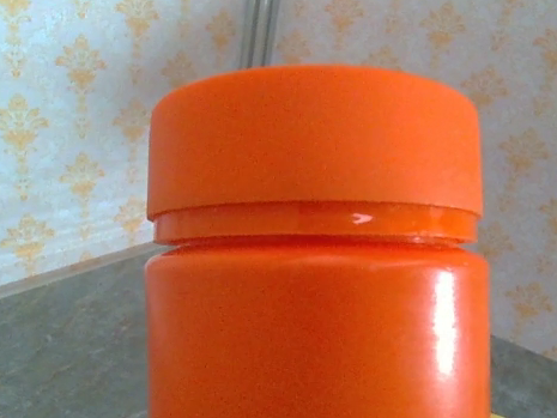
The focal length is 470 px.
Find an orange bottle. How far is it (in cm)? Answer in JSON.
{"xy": [318, 298], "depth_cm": 5.1}
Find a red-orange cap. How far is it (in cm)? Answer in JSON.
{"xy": [318, 133], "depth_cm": 5.2}
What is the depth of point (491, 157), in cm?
60.5
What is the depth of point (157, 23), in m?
0.568
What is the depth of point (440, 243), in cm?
6.1
